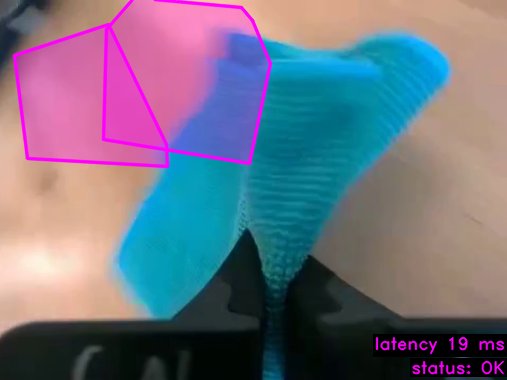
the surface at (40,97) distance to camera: 319 mm.
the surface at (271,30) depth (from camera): 196 mm.
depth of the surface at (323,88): 91 mm.
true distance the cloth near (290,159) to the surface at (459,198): 81 mm.
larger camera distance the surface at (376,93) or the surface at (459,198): The surface at (459,198).
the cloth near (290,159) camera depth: 92 mm.
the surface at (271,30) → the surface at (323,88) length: 123 mm.
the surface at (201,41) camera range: 223 mm.
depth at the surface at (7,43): 363 mm.
